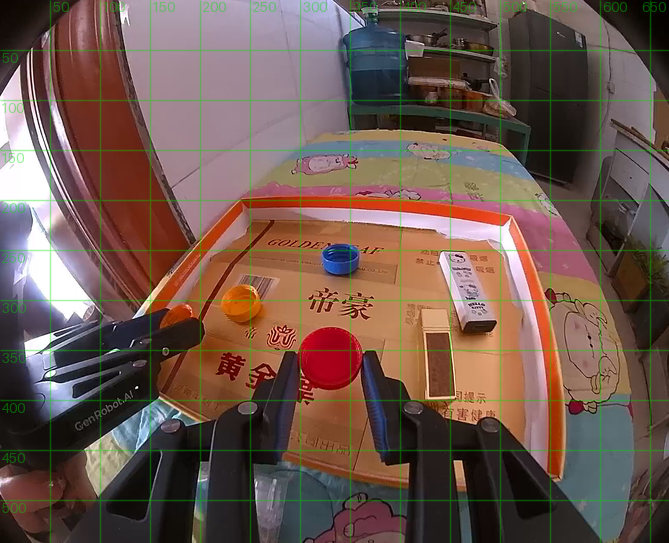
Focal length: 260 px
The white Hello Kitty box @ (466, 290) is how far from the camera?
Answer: The depth is 171 millimeters.
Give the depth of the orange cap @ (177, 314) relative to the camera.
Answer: About 161 millimeters from the camera.
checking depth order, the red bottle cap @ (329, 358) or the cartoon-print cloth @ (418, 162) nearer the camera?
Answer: Closer: the red bottle cap
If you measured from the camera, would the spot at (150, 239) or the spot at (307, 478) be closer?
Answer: The spot at (307, 478) is the nearer one.
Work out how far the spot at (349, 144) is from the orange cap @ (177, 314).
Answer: Estimated: 485 millimeters.
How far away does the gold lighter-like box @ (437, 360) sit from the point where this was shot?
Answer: 132 millimeters.
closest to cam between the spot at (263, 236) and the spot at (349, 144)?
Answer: I'd say the spot at (263, 236).
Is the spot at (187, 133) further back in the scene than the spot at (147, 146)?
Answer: Yes.
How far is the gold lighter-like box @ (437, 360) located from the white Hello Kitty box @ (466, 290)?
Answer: That's roughly 66 millimeters.
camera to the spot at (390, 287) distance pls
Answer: It's about 196 millimeters away.
